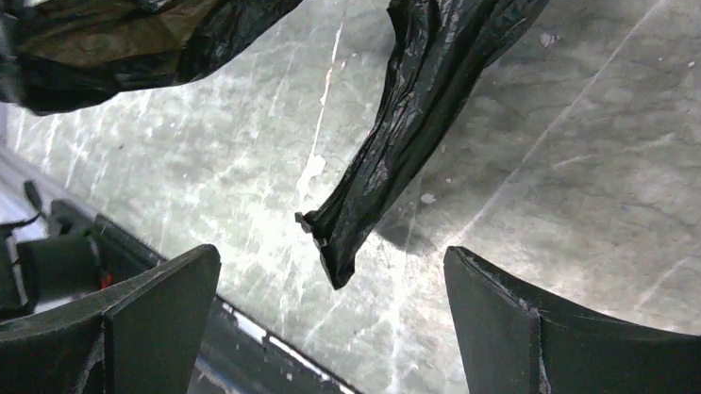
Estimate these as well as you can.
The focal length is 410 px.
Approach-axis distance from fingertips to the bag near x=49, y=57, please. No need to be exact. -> About 32 mm, forward only.
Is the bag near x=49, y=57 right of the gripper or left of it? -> Looks like left.
